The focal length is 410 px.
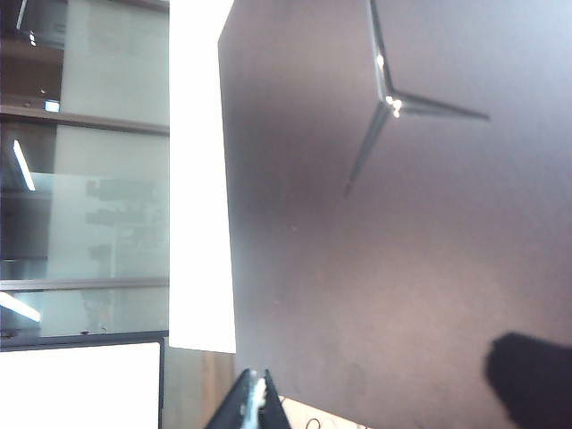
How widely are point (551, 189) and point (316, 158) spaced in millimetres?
108

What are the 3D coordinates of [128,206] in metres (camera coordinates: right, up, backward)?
(-0.843, 0.033, -2.110)

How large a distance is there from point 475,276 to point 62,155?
231.3 cm

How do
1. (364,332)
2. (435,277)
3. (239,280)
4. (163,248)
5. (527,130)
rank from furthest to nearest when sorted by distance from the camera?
(163,248), (239,280), (364,332), (435,277), (527,130)

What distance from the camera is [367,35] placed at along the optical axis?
0.486 feet

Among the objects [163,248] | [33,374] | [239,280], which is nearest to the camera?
[239,280]

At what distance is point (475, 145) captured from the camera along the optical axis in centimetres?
10.2

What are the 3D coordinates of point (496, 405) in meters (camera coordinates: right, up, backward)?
(0.047, -0.044, -0.094)

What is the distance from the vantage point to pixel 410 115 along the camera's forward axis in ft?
0.410

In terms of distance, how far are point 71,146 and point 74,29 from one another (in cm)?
67.6

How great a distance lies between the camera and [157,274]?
2.086 metres

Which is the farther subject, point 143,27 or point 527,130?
point 143,27

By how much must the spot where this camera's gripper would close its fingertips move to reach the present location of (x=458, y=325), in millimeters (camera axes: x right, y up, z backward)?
(52, 8, -9)

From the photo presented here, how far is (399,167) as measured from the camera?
0.422 ft

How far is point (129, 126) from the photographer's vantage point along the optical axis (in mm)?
2211

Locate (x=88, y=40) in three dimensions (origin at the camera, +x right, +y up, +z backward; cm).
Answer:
(-110.9, 94.3, -223.0)

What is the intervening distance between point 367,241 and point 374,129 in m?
0.040

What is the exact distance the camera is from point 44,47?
2.153 m

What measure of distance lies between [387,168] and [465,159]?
0.032m

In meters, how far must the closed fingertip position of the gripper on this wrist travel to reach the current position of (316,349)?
0.086

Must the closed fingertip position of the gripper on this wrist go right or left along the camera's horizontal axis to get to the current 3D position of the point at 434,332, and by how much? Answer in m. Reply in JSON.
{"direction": "right", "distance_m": 0.049}

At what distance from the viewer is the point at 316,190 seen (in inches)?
7.13

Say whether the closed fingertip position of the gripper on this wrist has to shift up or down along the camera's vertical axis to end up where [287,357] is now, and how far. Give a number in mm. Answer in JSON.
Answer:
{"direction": "down", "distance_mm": 35}

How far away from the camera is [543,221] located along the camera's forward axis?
3.37 inches

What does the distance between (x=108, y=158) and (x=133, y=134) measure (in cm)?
19.1

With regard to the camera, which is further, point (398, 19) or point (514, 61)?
point (398, 19)

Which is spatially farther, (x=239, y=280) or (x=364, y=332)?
(x=239, y=280)
